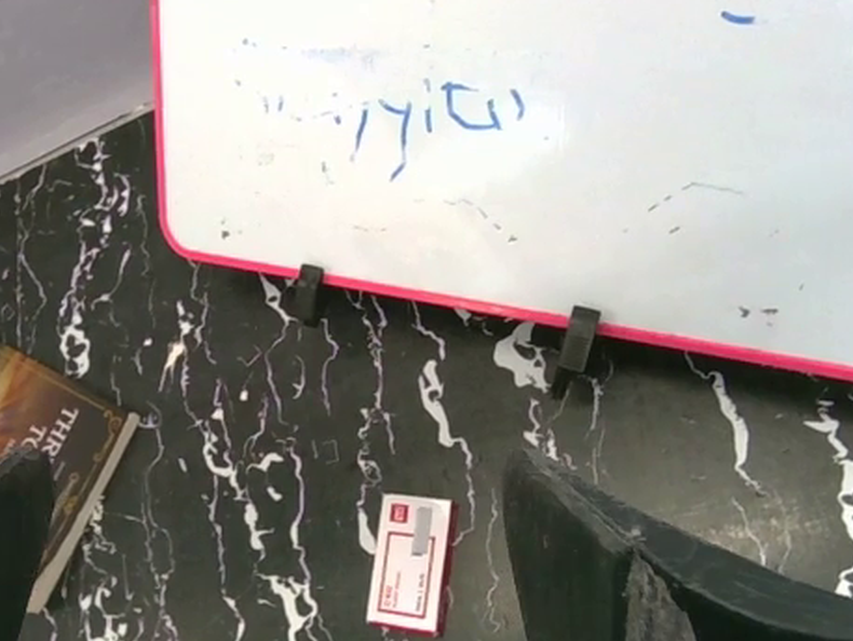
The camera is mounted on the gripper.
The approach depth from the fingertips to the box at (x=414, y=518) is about 135 mm.
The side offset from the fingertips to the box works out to 64 mm to the right.
